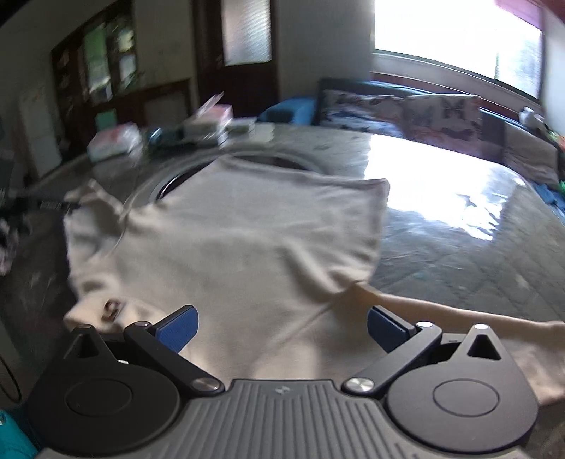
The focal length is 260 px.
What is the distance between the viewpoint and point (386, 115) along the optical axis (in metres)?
1.627

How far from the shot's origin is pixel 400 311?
0.576 ft

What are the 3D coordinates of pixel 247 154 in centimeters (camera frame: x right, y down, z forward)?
(-6.7, -16.8, 46.6)

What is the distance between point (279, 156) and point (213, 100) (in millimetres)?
268

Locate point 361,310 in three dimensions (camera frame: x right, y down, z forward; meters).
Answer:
(0.057, 0.048, 0.181)

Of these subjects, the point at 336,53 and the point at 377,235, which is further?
the point at 336,53

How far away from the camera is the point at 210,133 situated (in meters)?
0.538

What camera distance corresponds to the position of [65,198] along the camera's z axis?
0.383 meters

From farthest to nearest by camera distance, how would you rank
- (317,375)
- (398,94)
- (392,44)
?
(392,44) → (398,94) → (317,375)

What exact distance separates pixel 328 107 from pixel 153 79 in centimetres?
194.6

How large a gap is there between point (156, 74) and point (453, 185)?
2959 mm

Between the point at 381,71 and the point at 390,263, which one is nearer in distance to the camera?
the point at 390,263

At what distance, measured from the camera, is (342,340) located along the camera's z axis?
6.81 inches

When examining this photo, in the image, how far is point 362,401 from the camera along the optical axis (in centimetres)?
4.9

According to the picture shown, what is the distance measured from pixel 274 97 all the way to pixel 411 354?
98.14 inches

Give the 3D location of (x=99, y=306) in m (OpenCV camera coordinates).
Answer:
(-0.152, 0.051, 0.174)

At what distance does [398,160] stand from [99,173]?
2.060ft

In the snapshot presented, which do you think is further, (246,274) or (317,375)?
(246,274)

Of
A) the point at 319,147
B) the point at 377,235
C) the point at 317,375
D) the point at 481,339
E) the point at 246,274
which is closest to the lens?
the point at 481,339

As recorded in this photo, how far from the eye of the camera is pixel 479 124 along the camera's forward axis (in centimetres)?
139.3

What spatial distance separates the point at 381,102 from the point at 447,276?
184.7cm

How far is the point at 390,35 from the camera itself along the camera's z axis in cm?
186.9

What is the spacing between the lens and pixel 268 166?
0.413 meters
